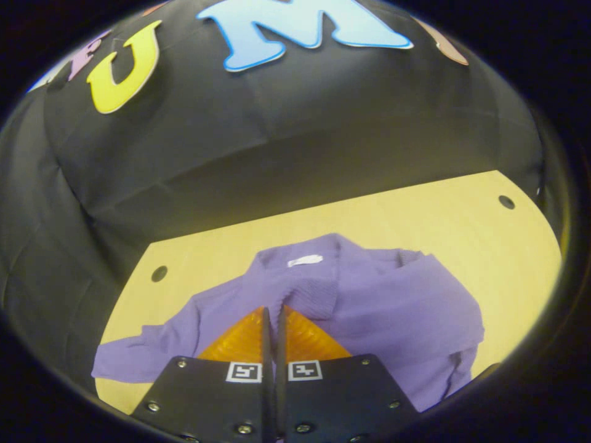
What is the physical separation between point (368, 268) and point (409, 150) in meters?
0.303

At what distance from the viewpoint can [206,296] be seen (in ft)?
0.897

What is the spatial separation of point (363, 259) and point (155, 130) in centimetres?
44.4

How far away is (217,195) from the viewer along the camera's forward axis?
1.309ft

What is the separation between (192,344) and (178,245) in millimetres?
289

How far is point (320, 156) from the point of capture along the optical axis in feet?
1.155

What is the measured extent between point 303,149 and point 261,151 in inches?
3.05

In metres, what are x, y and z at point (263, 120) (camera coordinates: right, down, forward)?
(-0.049, -0.195, 0.293)

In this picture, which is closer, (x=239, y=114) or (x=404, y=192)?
(x=239, y=114)

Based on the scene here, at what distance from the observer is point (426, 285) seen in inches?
7.15

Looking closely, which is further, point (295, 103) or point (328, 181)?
point (328, 181)

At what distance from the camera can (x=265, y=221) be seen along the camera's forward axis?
0.414 metres

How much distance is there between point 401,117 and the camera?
0.290 meters

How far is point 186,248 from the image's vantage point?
1.320 ft

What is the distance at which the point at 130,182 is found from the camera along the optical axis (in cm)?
34.7

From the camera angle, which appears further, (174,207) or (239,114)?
(174,207)

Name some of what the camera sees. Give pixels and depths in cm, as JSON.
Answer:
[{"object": "outstretched sleeve", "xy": [155, 351], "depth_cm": 19.1}, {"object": "garment", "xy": [370, 307], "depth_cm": 18.6}]

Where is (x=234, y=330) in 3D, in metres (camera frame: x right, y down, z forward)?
(-0.034, 0.072, 0.094)
